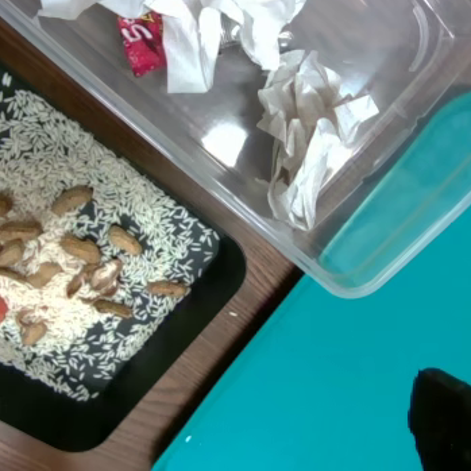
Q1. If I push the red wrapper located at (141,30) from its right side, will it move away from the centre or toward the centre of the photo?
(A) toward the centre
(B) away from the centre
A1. (B) away from the centre

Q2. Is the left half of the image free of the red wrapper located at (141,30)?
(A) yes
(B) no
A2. (B) no

